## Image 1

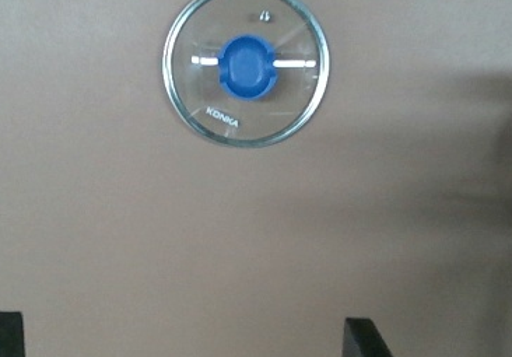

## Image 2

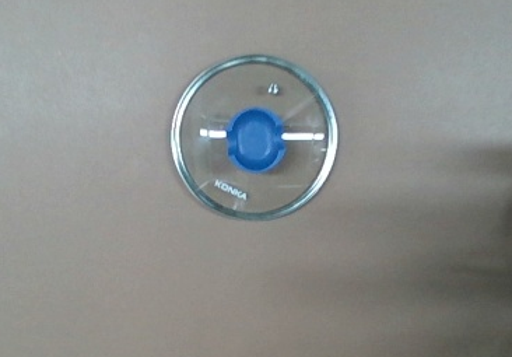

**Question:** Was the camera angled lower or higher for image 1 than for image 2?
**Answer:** lower

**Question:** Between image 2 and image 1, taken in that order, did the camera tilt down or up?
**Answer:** down

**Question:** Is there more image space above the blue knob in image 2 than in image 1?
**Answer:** yes

